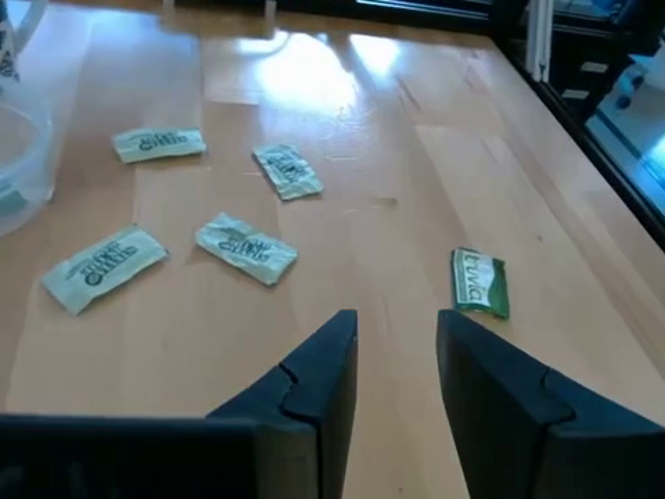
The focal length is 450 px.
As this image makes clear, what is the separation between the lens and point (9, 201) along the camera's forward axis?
9.71 inches

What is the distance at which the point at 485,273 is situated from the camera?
313mm

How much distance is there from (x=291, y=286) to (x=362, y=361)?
0.063 m

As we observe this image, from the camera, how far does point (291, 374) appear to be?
71 mm

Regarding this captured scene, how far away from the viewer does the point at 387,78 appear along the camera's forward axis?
18.52 inches

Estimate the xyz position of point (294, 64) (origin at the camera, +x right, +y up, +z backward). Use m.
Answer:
(-0.038, 0.184, -0.448)

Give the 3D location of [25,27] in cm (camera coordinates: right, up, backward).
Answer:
(-22.9, 16.6, -33.7)

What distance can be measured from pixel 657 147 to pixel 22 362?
9.007 ft

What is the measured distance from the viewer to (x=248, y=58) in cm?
43.8

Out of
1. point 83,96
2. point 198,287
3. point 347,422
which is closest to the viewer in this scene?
point 347,422

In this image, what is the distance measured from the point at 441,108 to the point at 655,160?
2247 mm

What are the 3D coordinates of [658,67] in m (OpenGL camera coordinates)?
(1.920, 1.072, -2.579)

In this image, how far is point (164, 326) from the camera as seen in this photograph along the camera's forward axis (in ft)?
0.800

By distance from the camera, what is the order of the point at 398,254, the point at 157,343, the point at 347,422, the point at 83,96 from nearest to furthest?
the point at 347,422
the point at 157,343
the point at 398,254
the point at 83,96

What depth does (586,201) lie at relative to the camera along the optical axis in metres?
0.401

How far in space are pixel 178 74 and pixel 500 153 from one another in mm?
304

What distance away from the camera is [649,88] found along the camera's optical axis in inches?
104.75

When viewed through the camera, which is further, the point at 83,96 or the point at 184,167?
the point at 83,96

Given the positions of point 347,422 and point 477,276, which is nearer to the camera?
point 347,422

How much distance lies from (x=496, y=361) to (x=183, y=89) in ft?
1.244

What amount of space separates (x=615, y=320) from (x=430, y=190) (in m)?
0.166

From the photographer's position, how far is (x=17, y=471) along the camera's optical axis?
37 mm

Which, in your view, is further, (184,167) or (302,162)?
(302,162)
